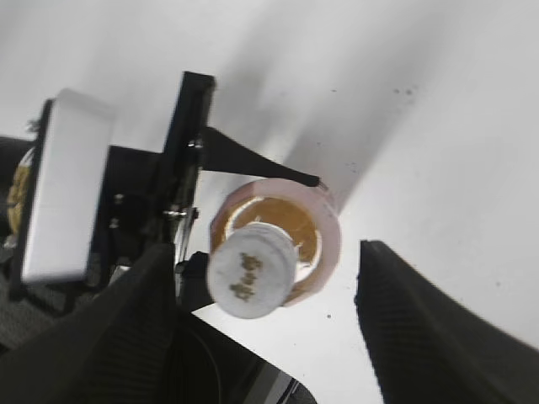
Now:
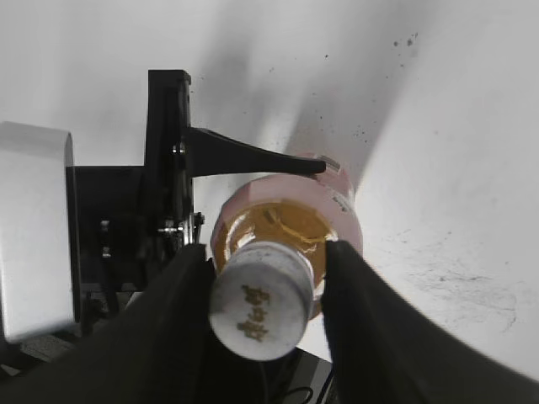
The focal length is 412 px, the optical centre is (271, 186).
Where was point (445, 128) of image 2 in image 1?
[427, 173]
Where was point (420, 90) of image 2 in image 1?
[411, 135]
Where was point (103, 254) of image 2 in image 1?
[110, 225]
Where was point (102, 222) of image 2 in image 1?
[116, 196]
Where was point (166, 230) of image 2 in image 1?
[170, 213]
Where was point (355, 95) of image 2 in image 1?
[353, 130]
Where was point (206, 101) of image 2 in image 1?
[217, 110]
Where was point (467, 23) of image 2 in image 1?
[461, 84]
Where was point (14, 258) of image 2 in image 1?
[47, 207]
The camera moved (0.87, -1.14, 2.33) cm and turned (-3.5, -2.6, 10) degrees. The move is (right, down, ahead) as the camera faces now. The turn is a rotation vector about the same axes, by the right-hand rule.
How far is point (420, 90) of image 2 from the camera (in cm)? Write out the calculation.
In image 1: (411, 135)
Lens distortion: small
Corrected for the turn = (411, 135) rotated by (3.5, 2.6, -10) degrees = (420, 82)
Parallax in y = 82 - 90 = -8 px, too small to triangulate
Depth by eye ~ 29.9 cm
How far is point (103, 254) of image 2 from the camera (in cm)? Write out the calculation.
In image 1: (110, 225)
Lens distortion: small
Corrected for the turn = (110, 225) rotated by (3.5, 2.6, -10) degrees = (139, 225)
Parallax in x = 139 - 103 = 36 px
Pixels from centre = 139 - 271 = -132 px
Depth = (focal length * move right - pixels from centre * move ahead) / parallax = (412 * 0.87 - (-132) * 2.33) / 36 = (358.44 - (-307.56)) / 36 = 666 / 36 = 18.5 cm
